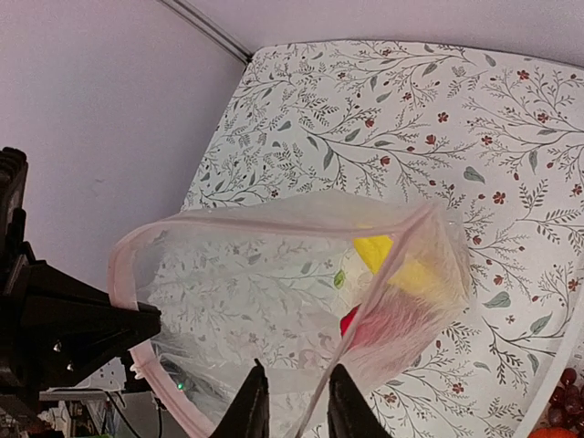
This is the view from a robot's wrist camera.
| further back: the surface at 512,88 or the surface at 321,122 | surface at 321,122 |
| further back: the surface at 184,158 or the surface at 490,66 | surface at 184,158 |
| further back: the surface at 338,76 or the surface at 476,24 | surface at 338,76 |
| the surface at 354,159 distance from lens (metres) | 0.464 |
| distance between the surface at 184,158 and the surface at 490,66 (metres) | 0.675 |
